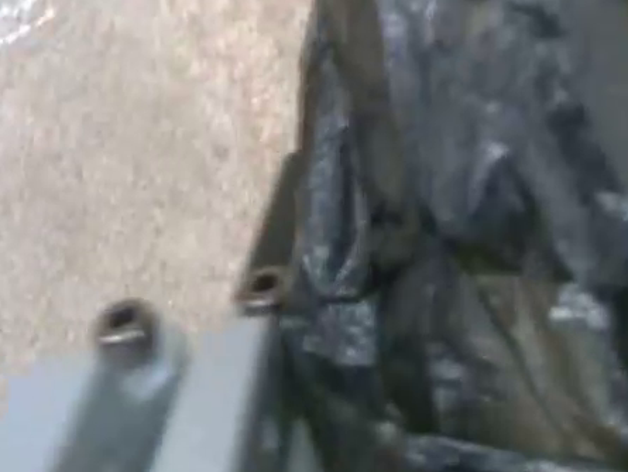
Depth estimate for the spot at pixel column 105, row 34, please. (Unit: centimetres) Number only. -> 31.4
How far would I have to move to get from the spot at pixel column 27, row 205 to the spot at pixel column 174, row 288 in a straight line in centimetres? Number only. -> 6.2
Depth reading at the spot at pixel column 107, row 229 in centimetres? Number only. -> 30.7
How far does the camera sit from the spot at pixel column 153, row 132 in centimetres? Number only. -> 31.4
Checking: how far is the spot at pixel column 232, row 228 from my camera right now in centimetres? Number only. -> 31.6
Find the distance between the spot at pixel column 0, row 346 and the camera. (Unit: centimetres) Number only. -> 29.5
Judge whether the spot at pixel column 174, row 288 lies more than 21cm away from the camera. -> Yes.
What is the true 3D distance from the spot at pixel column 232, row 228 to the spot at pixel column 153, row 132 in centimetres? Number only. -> 4.6
